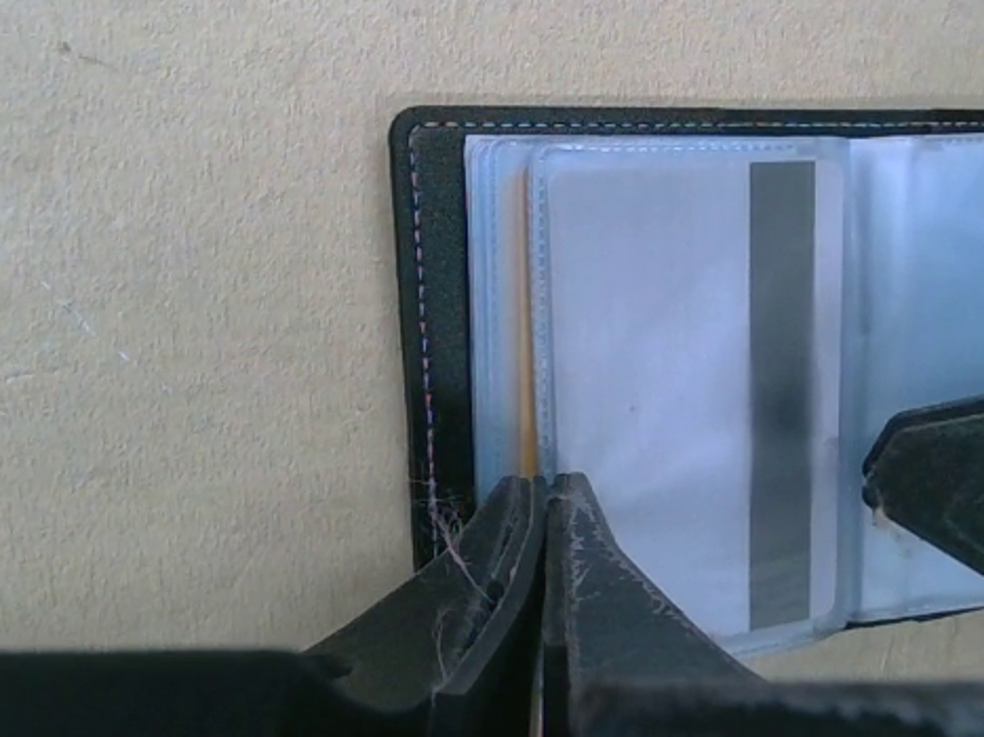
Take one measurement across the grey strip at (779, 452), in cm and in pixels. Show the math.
Real size ≈ 8.3 cm
Edge pixels: (777, 624), (783, 163)
Size in pixels = √((783 − 777)² + (624 − 163)²) = 461 px
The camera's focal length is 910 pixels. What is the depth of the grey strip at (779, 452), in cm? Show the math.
Depth = focal length × real size / size in pixels = 910 × 8.3 / 461 = 16.4 cm
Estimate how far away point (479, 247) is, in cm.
14.4
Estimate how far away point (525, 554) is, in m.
0.104
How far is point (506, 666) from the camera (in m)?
0.077
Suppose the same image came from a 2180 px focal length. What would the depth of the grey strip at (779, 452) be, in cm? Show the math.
Depth = focal length × real size / size in pixels = 2180 × 8.3 / 461 = 39.2 cm
